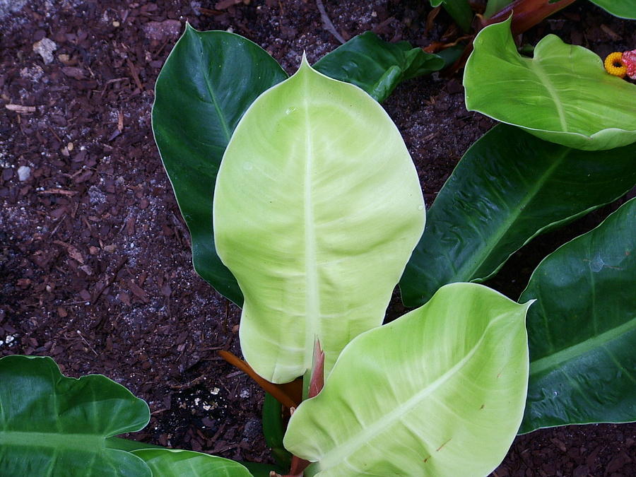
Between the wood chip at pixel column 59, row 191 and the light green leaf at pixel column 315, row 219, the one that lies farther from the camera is the wood chip.
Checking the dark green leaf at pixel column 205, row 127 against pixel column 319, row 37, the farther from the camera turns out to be pixel column 319, row 37.
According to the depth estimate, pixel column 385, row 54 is 735 millimetres from the camera.
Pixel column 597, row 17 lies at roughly 843 millimetres from the camera.
